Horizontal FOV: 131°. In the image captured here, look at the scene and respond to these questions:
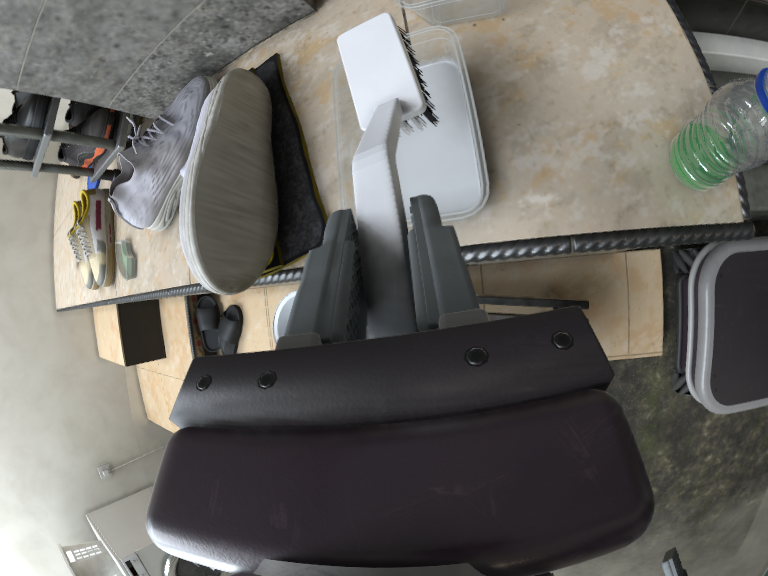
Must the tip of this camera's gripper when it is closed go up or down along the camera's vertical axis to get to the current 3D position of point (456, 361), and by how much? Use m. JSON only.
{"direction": "down", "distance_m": 0.041}

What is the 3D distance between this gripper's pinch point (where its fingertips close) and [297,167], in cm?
25.2

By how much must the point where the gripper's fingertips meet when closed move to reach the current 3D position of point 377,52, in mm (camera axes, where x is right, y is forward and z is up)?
(-5, 27, 123)

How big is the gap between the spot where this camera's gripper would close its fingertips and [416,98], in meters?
0.088

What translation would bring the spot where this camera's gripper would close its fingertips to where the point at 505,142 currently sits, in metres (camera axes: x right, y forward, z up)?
(0.106, 0.113, 0.102)

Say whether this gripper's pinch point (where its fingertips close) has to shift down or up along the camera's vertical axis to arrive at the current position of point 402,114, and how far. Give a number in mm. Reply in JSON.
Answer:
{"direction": "up", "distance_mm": 73}

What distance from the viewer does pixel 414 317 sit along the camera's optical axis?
121 millimetres

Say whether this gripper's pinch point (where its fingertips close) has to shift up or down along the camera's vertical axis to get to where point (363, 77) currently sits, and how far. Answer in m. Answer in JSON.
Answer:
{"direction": "up", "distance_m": 0.107}

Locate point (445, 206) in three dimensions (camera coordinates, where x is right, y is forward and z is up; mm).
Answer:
(51, 268, 67)

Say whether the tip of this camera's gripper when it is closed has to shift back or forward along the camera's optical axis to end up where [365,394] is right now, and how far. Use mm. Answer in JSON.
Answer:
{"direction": "back", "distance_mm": 91}

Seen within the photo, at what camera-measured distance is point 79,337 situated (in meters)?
1.322

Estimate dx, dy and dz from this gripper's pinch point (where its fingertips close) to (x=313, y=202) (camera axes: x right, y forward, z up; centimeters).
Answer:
(-7.7, 19.6, 6.5)

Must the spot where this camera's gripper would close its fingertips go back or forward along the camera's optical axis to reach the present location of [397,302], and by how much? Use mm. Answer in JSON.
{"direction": "back", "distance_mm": 27}

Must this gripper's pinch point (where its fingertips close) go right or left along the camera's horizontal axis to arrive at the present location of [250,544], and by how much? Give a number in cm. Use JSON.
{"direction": "left", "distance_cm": 2.2}

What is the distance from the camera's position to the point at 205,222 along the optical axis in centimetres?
28.3

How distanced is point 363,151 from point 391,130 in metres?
0.020

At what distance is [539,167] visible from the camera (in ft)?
0.831

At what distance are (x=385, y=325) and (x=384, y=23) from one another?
0.193m

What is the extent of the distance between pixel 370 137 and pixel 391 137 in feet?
0.038

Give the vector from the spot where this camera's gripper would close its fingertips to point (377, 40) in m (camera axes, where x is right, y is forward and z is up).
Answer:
(-0.005, 0.025, 0.133)
